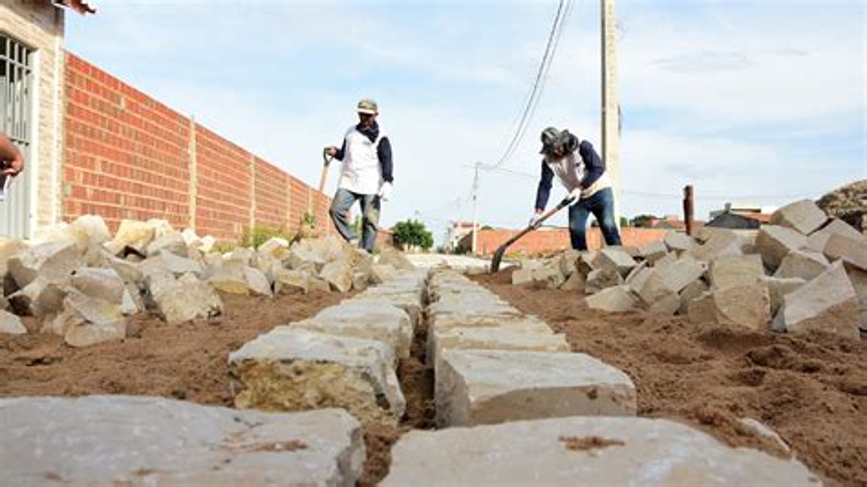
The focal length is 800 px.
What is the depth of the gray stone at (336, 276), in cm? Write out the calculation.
Edges: (319, 275), (352, 275)
Real size ≈ 22.3 cm
Size in pixels = 352 - 319 = 33 px
Depth = focal length × real size / size in pixels = 800 × 22.3 / 33 = 540.6 cm
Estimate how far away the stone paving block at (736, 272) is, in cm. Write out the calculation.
Edges: (707, 275), (764, 267)
Real size ≈ 26.7 cm
Size in pixels = √((764 - 707)² + (275 - 267)²) = 58 px
Depth = focal length × real size / size in pixels = 800 × 26.7 / 58 = 368.3 cm
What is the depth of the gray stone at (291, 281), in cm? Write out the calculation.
Edges: (273, 281), (309, 281)
Real size ≈ 22.3 cm
Size in pixels = 309 - 273 = 36 px
Depth = focal length × real size / size in pixels = 800 × 22.3 / 36 = 495.6 cm
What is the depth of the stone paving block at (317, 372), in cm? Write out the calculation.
Edges: (228, 363), (398, 379)
Real size ≈ 37.2 cm
Size in pixels = √((398 - 228)² + (379 - 363)²) = 171 px
Depth = focal length × real size / size in pixels = 800 × 37.2 / 171 = 174.0 cm
